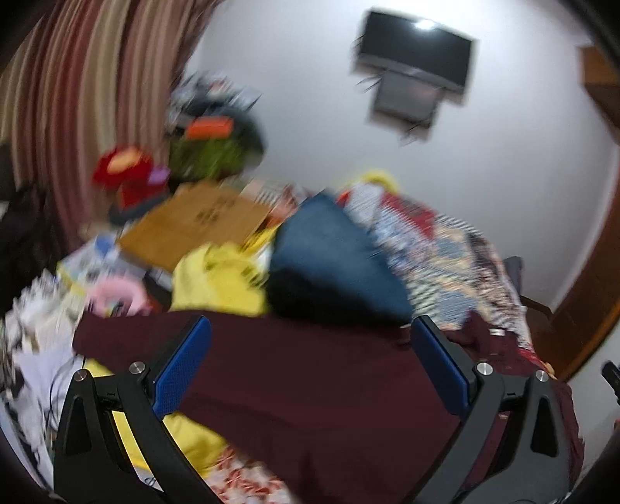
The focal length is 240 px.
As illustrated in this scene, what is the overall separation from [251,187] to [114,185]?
2.122 ft

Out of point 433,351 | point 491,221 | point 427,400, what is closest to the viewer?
point 433,351

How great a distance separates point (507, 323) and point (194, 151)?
173.8 centimetres

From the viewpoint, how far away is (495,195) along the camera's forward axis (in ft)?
4.117

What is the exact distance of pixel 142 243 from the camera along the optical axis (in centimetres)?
51.5

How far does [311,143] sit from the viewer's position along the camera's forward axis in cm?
154.1

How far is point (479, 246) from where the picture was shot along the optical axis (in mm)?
744

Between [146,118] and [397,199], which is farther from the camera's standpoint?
[146,118]

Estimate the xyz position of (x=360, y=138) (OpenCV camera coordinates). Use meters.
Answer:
(0.327, -0.733, 1.423)

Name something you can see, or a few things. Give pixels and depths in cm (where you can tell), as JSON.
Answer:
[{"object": "shirt", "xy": [310, 388]}, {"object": "wooden board", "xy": [194, 225], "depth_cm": 64.7}]

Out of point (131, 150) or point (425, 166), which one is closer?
point (131, 150)

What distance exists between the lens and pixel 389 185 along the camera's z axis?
150.0 cm

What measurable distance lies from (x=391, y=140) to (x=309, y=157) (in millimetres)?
589

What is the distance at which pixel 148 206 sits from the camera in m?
0.832

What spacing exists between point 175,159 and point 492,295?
72.83 inches

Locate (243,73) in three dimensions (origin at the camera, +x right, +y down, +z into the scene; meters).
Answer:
(-0.514, -1.349, 1.397)

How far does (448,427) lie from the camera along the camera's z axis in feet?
0.643

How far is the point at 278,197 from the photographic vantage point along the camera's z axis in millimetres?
1053
